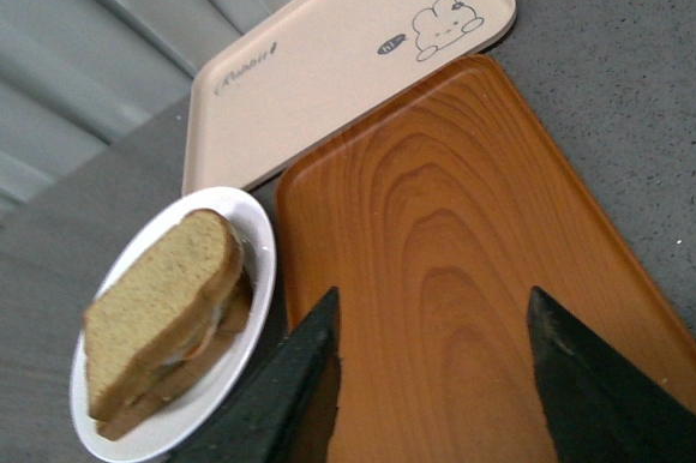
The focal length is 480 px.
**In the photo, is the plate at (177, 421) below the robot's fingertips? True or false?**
True

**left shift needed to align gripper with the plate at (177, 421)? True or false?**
True

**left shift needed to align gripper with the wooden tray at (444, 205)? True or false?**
False

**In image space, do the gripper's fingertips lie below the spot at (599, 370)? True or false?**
False

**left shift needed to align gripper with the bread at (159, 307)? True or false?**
True

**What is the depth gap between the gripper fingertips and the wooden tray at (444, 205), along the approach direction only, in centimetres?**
21.2 centimetres

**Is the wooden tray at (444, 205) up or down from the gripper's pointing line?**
Down

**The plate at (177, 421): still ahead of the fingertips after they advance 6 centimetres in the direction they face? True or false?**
True

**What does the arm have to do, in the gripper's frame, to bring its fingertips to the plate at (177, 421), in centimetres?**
15.4 centimetres to the left, 23.8 centimetres down, 13.0 centimetres forward

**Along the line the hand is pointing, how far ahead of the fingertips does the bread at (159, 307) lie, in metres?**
0.171 metres

